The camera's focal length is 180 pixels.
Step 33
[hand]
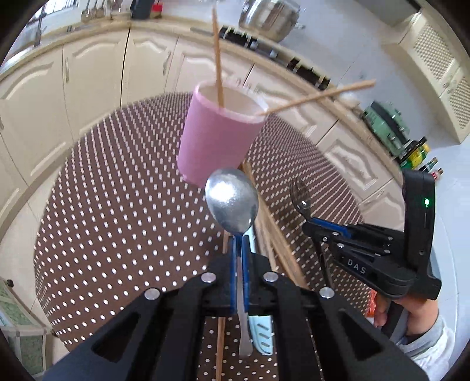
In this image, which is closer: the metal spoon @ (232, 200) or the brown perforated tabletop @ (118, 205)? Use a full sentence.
From the camera's viewpoint, the closer of the metal spoon @ (232, 200) and the brown perforated tabletop @ (118, 205) is the metal spoon.
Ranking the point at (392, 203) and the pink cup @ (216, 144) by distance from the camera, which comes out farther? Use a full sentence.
Of the point at (392, 203) and the pink cup @ (216, 144), the camera is farther from the point at (392, 203).
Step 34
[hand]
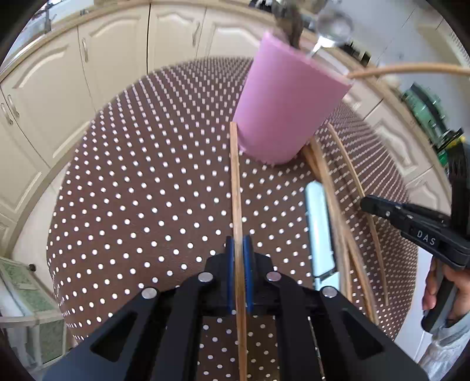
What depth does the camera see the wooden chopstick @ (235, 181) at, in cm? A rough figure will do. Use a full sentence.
The wooden chopstick @ (235, 181) has a depth from the camera of 14 centimeters.
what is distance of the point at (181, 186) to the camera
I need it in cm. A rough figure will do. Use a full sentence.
Measured from the camera, the point at (181, 186) is 14 centimeters away.
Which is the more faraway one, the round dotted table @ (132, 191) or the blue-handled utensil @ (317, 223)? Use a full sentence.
In this photo, of the round dotted table @ (132, 191) and the blue-handled utensil @ (317, 223), the more distant one is the blue-handled utensil.
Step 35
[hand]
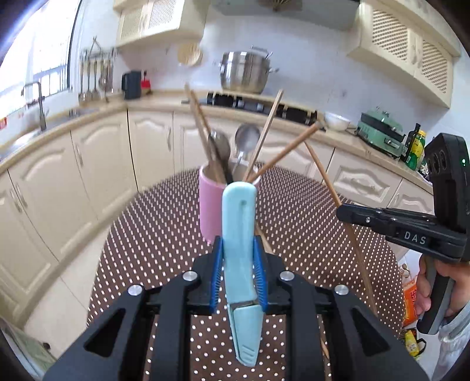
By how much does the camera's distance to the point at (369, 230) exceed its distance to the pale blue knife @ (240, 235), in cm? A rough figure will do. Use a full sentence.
Compared with the pale blue knife @ (240, 235), the point at (369, 230) is farther from the lens by 21 centimeters.
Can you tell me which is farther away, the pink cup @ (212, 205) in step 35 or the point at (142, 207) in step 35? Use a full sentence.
Of the pink cup @ (212, 205) in step 35 and the point at (142, 207) in step 35, the one farther from the camera is the point at (142, 207) in step 35.
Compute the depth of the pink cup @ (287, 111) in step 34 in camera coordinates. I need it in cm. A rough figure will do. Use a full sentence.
Measured from the camera, the pink cup @ (287, 111) in step 34 is 12 centimeters away.
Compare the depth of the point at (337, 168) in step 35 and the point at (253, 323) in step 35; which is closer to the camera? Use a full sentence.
Of the point at (253, 323) in step 35 and the point at (337, 168) in step 35, the one nearer the lens is the point at (253, 323) in step 35.
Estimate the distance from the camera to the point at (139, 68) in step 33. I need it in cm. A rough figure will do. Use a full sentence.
Relative to the camera, the point at (139, 68) in step 33 sits at a depth of 72 centimeters.
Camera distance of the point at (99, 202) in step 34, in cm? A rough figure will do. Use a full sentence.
The point at (99, 202) in step 34 lies at roughly 12 centimeters from the camera.
